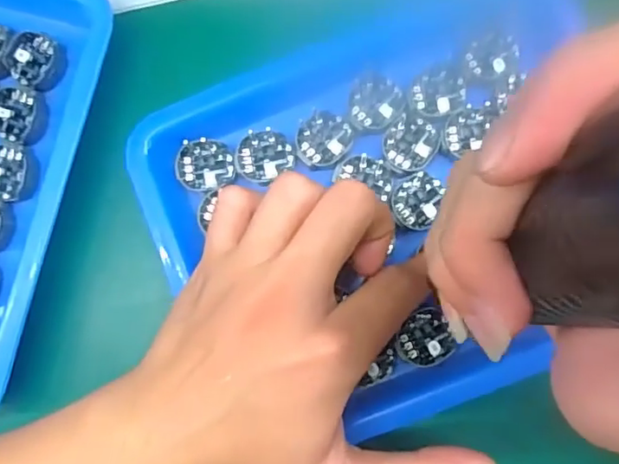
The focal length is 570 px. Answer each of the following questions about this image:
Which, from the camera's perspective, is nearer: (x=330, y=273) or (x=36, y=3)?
(x=330, y=273)

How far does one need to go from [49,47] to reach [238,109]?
0.102m

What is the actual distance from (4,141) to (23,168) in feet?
0.056

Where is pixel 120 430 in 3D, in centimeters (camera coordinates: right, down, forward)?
(-7.1, 7.5, 21.5)

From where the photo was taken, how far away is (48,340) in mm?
288

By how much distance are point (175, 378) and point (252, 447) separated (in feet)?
0.133

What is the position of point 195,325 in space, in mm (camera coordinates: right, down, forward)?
(-44, 36, 221)

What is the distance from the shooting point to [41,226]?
0.274 m

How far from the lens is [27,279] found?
275mm

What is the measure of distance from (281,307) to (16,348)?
154mm

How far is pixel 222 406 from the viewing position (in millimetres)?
203

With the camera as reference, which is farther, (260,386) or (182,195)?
(182,195)

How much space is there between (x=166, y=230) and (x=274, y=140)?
0.067m

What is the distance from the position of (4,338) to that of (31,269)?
0.111 feet

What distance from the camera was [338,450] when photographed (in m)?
0.215

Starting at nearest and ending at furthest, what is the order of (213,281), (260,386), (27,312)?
(260,386), (213,281), (27,312)

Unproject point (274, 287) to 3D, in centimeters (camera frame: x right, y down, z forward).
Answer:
(-1.3, 2.0, 20.1)

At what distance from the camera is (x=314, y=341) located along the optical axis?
7.70 inches

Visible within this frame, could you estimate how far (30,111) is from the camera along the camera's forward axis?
0.295 meters

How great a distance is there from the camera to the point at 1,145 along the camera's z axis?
0.291m

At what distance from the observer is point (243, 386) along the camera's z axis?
20.1 cm

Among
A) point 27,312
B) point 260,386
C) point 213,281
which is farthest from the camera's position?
point 27,312

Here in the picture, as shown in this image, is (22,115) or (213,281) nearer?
(213,281)
